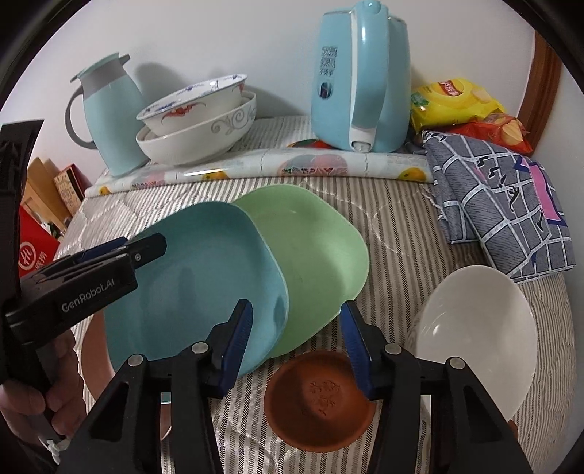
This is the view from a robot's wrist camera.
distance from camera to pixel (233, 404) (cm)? 13.9 cm
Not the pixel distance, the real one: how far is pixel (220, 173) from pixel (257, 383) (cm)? 23.6 cm
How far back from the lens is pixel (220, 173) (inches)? 10.2 in
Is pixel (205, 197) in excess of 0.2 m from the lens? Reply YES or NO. YES
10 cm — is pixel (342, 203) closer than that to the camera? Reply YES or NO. NO
